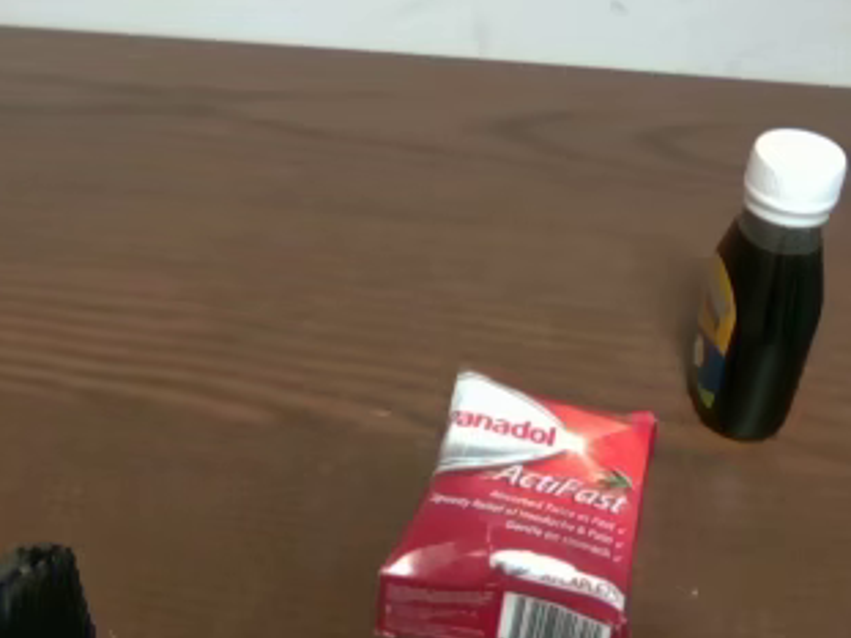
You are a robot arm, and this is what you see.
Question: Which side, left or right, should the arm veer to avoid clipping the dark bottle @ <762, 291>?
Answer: left

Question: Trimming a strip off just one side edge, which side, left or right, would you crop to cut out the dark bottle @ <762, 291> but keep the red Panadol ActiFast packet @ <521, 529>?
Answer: right

